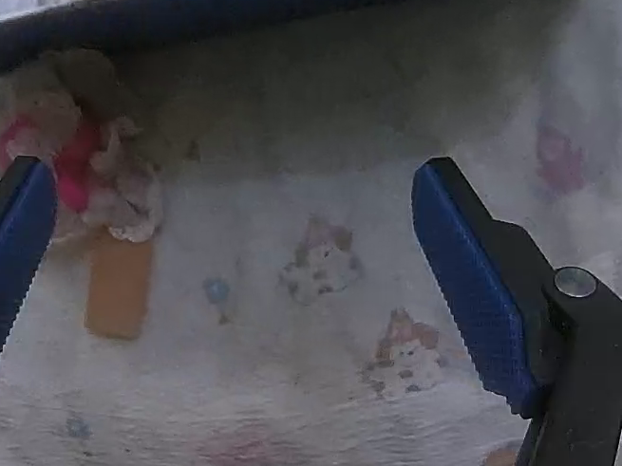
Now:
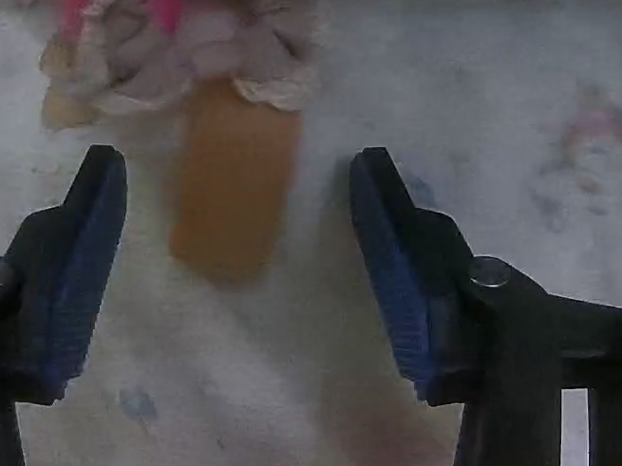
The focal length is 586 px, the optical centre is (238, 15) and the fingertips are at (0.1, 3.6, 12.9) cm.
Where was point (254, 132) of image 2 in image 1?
[126, 254]
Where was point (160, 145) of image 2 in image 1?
[77, 266]
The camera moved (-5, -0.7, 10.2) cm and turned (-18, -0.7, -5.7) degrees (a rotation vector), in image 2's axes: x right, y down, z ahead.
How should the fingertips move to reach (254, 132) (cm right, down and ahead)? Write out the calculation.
In image 1: (126, 254)
Lens distortion: too large to triangulate
Depth by eye ≈ 13.0 cm
Right of the camera = (x − centre x) × depth ÷ focal length = (254 − 238) × 13.0 ÷ 586 = 0.4 cm
Down from the camera = (y − centre y) × depth ÷ focal length = (132 − 15) × 13.0 ÷ 586 = 2.6 cm
Offset = (right, down, depth) − fingertips = (0.4, 2.6, 13.0) − (0.1, 3.6, 12.9) = (0.3, -1.0, 0.1) cm
Between the fingers? yes
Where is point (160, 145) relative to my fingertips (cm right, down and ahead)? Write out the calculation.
In image 1: (77, 266)
Lens distortion: too large to triangulate
Depth by eye ≈ 13.9 cm
Right of the camera = (x − centre x) × depth ÷ focal length = (160 − 238) × 13.9 ÷ 586 = -1.9 cm
Down from the camera = (y − centre y) × depth ÷ focal length = (145 − 15) × 13.9 ÷ 586 = 3.1 cm
Offset = (right, down, depth) − fingertips = (-1.9, 3.1, 13.9) − (0.1, 3.6, 12.9) = (-2.0, -0.5, 1.0) cm
Between the fingers? maybe
